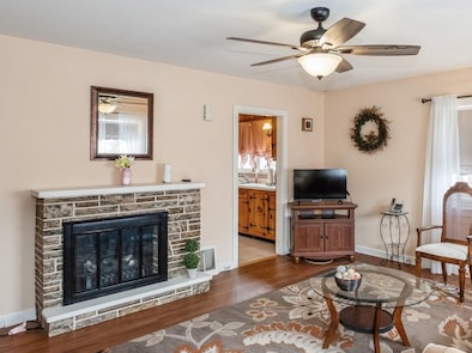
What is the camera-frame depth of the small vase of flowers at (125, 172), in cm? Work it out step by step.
Edge pixels: (125, 155), (121, 185)
True size across the view ~ 31.5 cm
Apparent size = sqrt((125 - 121)**2 + (185 - 155)**2) = 30 px
Focal length ~ 380 px
Distance = focal length * true size / apparent size = 380 * 31.5 / 30 = 399.0 cm
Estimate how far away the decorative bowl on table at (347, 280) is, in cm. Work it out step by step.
Edge pixels: (333, 277), (361, 277)
True size across the view ~ 22.1 cm
Apparent size = 361 - 333 = 28 px
Distance = focal length * true size / apparent size = 380 * 22.1 / 28 = 299.9 cm
